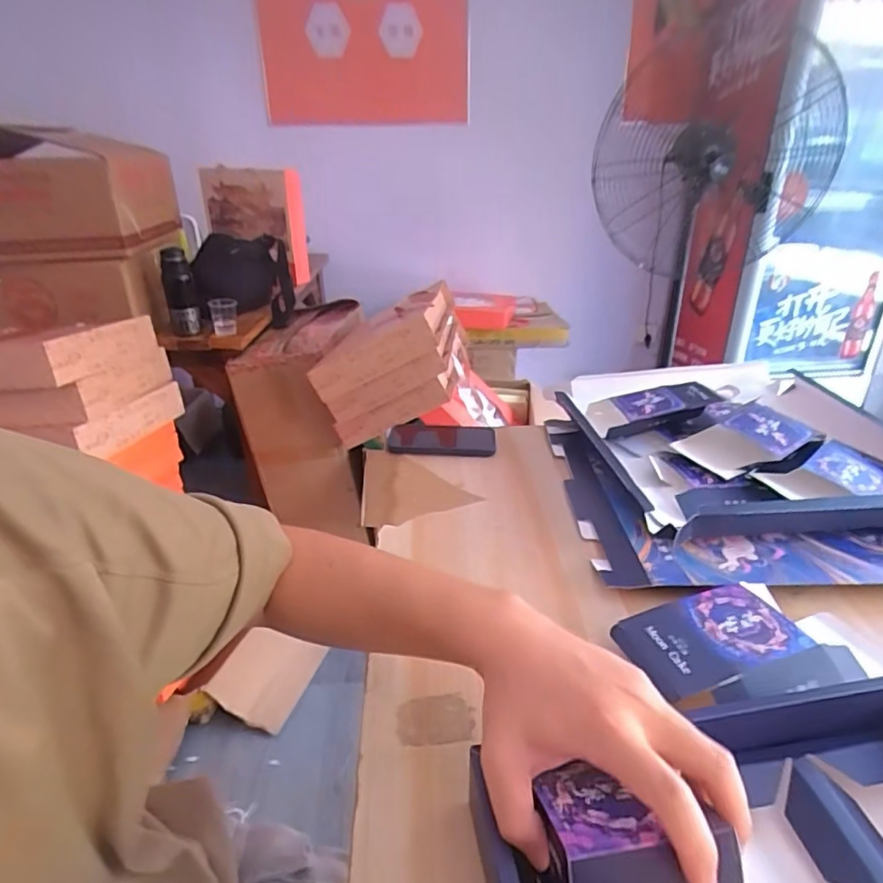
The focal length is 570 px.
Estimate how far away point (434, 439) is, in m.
0.853
